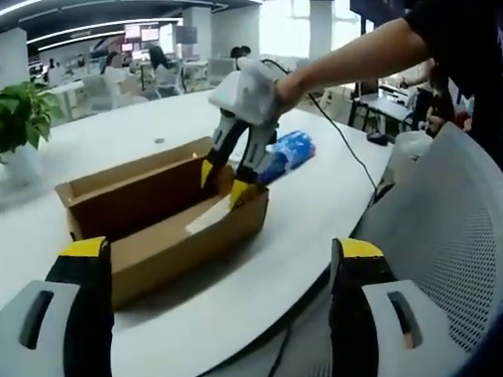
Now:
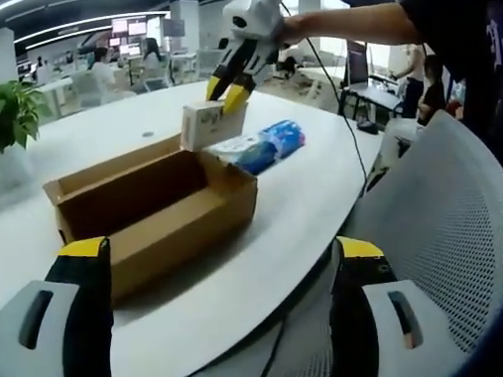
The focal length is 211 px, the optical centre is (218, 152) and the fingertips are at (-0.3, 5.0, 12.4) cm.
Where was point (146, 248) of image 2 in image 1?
[157, 254]
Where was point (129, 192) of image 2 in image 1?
[141, 198]
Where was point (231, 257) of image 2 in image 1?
[240, 265]
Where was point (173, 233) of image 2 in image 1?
[184, 240]
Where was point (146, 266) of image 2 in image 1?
[154, 271]
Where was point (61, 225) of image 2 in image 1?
[72, 227]
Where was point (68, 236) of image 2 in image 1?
[79, 238]
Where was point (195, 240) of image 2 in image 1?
[206, 247]
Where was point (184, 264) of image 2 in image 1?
[192, 270]
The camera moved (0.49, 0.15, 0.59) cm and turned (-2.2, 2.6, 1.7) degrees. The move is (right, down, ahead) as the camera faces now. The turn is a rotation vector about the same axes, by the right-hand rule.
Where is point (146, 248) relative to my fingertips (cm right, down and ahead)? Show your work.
In image 1: (157, 254)
Lens distortion: too large to triangulate
Depth ≈ 20.9 cm
Right of the camera ≈ -8.1 cm
Down from the camera ≈ 10.8 cm
Offset = (right, down, depth) - fingertips = (-8.1, 10.8, 20.9) - (-0.3, 5.0, 12.4) = (-7.8, 5.8, 8.5) cm
Between the fingers? no
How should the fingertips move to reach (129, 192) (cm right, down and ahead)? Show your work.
In image 1: (141, 198)
Lens distortion: small
Corrected for the turn = (141, 198) rotated by (2.2, -2.6, -1.7) degrees = (132, 193)
Parallax in x = 132 - 129 = 3 px, too small to triangulate
Depth ≈ 33.7 cm
Right of the camera ≈ -15.4 cm
Down from the camera ≈ 7.0 cm
Offset = (right, down, depth) - fingertips = (-15.4, 7.0, 33.7) - (-0.3, 5.0, 12.4) = (-15.1, 2.0, 21.3) cm
Between the fingers? no
